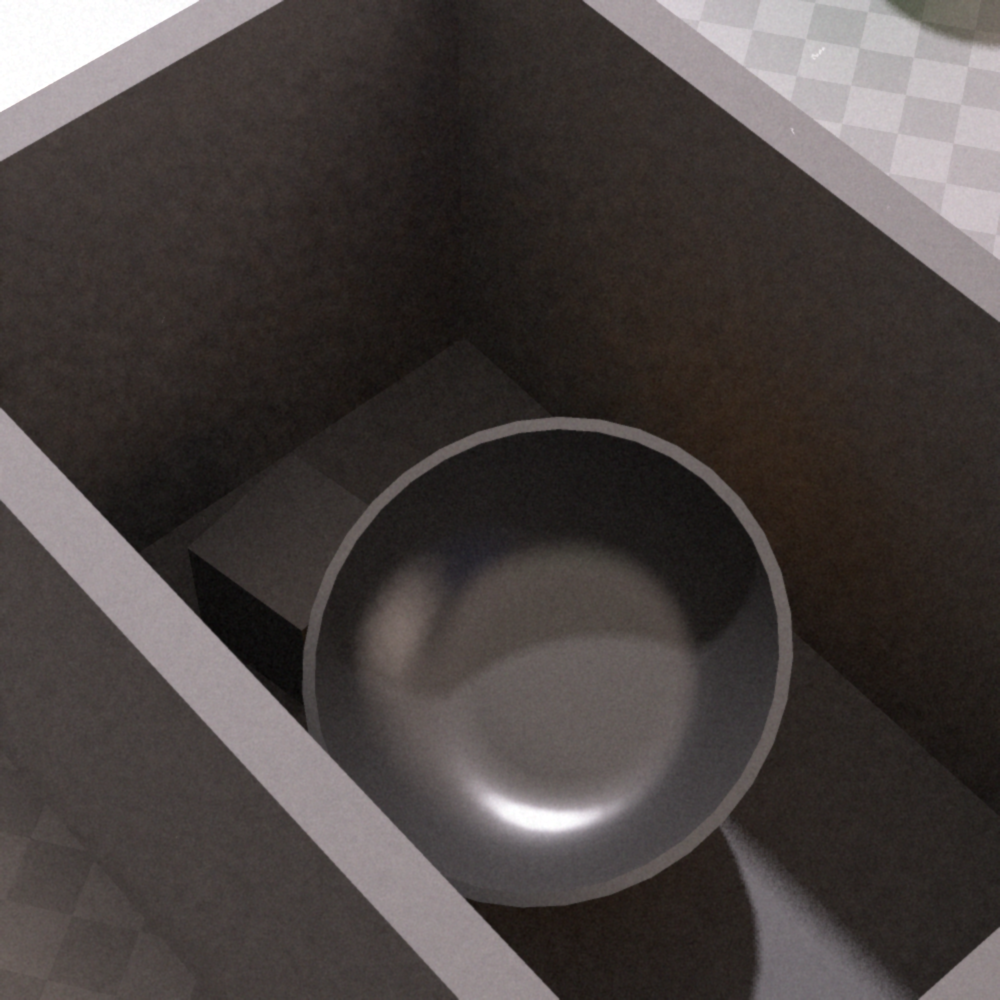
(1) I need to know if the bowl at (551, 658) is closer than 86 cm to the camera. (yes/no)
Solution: Yes
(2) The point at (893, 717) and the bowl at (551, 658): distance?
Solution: Approx. 12.5 cm
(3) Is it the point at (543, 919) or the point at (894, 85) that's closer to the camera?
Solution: The point at (543, 919)
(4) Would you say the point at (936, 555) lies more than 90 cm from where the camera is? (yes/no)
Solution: No
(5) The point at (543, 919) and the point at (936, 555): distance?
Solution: Approx. 13.7 cm
